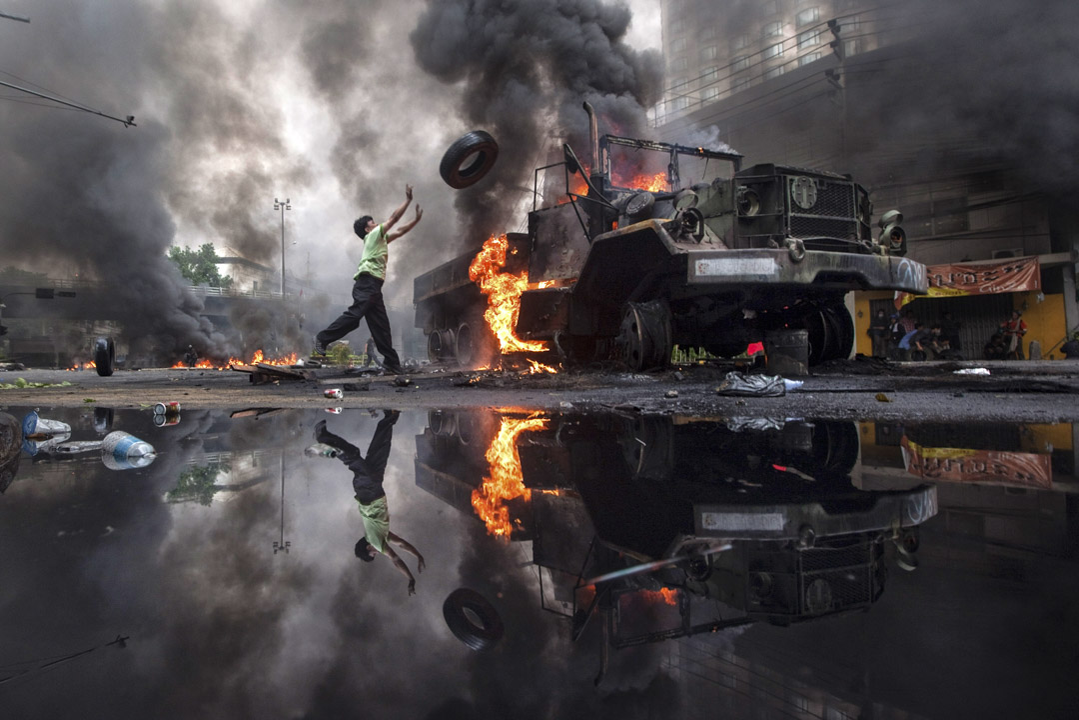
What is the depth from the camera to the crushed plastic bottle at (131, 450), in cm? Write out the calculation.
Edge pixels: (100, 451), (156, 451)
True size across the line of sight ≈ 24.5 cm
Size in the image = 156 - 100 = 56 px
Focal length ≈ 600 px
Depth = focal length × true size / size in the image = 600 × 24.5 / 56 = 262.5 cm
